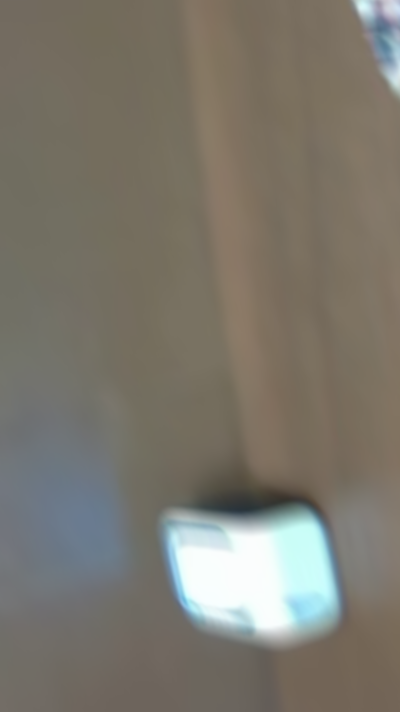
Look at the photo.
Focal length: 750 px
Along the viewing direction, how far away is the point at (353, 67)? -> 40.0 cm
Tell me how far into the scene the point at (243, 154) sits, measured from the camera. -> 53.7 cm
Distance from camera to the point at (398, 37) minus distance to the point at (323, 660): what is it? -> -33.0 cm
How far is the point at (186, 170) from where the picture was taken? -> 60.5 cm
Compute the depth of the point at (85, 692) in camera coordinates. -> 66.4 cm
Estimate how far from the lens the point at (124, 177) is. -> 58.7 cm
